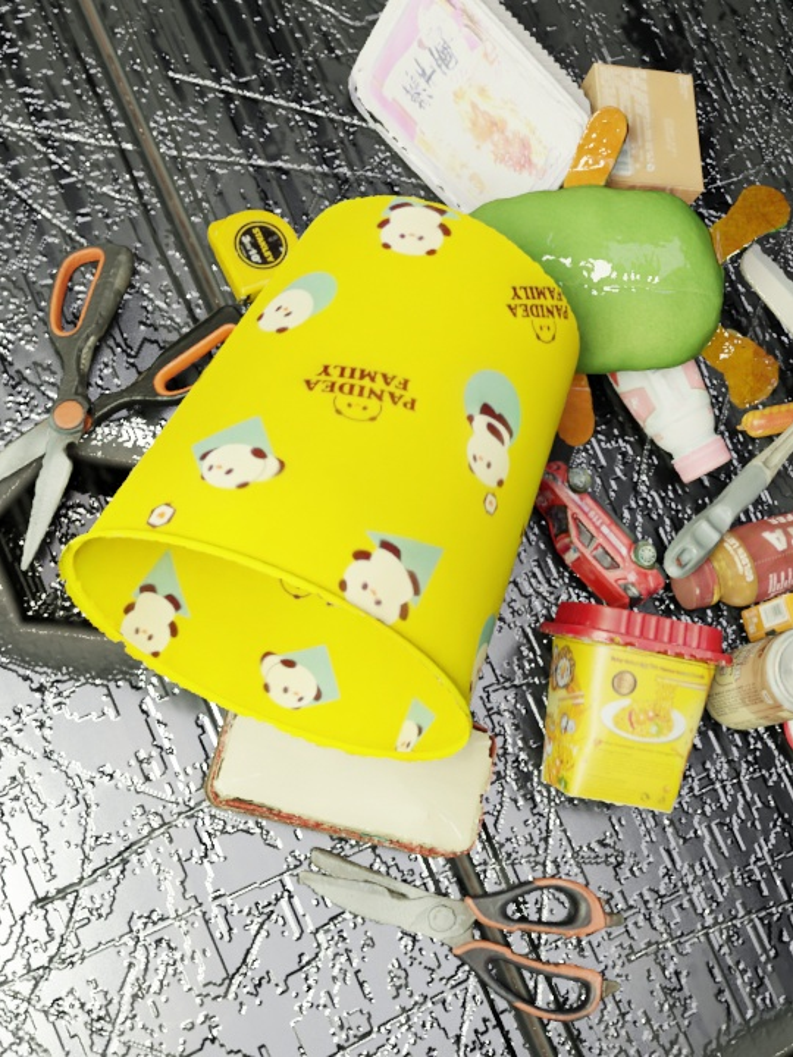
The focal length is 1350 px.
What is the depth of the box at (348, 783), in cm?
84.5
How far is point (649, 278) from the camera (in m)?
0.861
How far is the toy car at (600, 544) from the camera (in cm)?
94.5
